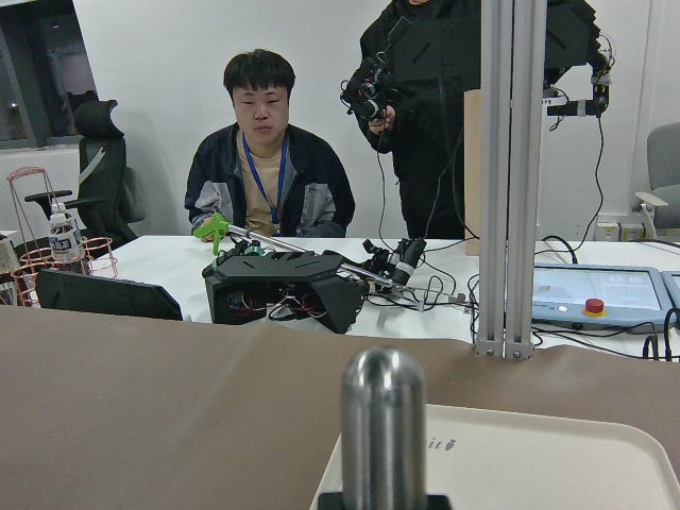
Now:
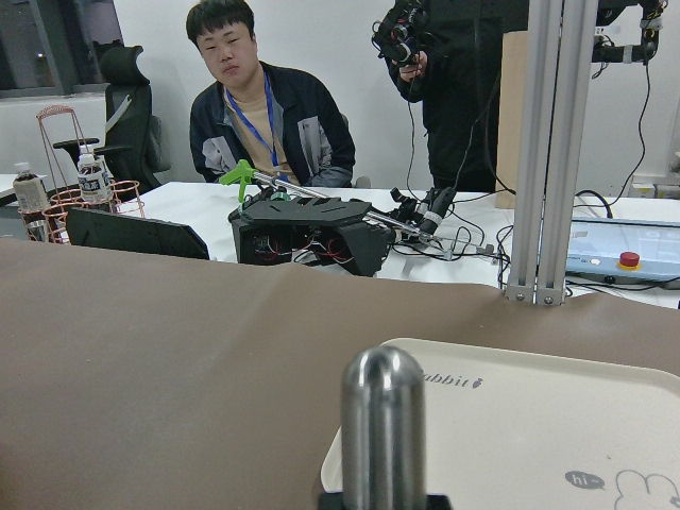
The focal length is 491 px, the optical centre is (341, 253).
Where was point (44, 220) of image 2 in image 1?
[13, 282]
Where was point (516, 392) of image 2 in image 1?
[489, 453]
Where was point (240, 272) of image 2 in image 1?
[214, 333]
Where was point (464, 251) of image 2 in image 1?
[437, 300]
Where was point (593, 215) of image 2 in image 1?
[559, 260]
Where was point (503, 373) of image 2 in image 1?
[475, 433]
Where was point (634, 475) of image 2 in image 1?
out of view
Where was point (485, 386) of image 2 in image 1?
[458, 447]
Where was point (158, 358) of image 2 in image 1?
[128, 430]
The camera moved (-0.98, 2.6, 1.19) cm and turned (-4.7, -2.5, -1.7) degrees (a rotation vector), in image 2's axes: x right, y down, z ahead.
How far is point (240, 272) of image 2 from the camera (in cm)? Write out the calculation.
In image 1: (214, 333)
Lens distortion: small
With the camera's turn undone = (214, 333) rotated by (4.7, 2.5, 1.7) degrees = (236, 288)
Shift in y = 288 - 272 = 16 px
Pixels from centre = 288 - 253 = 35 px
Depth = (focal length * move down - pixels from centre * move ahead) / shift = (491 * 2.6 - 35 * 1.19) / 16 = (1276.6 - 41.65) / 16 = 1234.95 / 16 = 77.2 cm
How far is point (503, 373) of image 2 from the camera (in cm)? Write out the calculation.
In image 1: (475, 433)
Lens distortion: small
With the camera's turn undone = (475, 433) rotated by (4.7, 2.5, 1.7) degrees = (490, 395)
Shift in y = 395 - 373 = 22 px
Pixels from centre = 395 - 253 = 142 px
Depth = (focal length * move down - pixels from centre * move ahead) / shift = (491 * 2.6 - 142 * 1.19) / 22 = (1276.6 - 168.98) / 22 = 1107.62 / 22 = 50.3 cm
